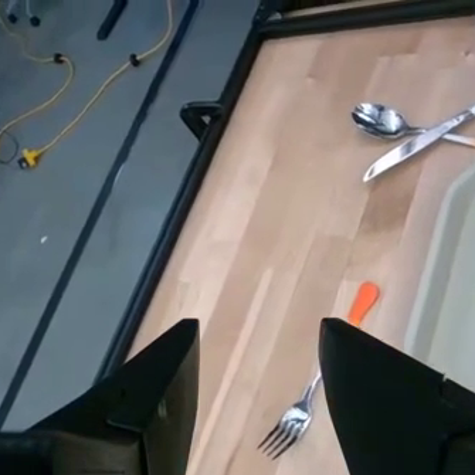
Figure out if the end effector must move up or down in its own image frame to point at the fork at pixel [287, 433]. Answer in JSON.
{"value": "down"}
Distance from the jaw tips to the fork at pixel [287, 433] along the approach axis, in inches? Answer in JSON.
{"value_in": 10.9}
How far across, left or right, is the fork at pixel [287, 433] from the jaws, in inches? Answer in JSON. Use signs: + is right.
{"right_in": 2.8}
